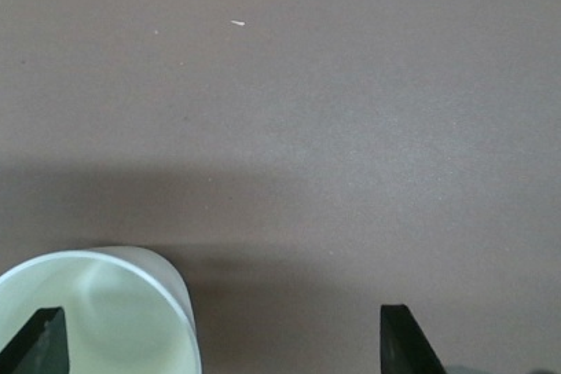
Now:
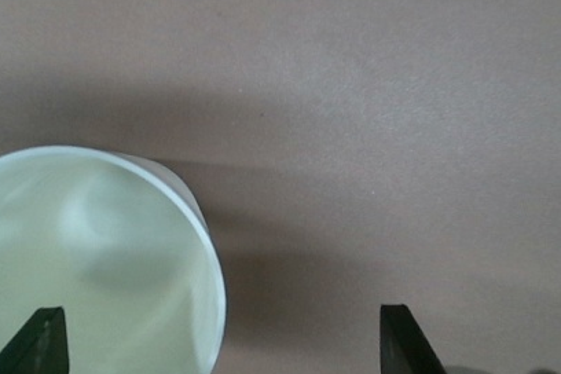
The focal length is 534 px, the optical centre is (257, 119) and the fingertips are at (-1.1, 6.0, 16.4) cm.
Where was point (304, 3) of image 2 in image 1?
[255, 101]
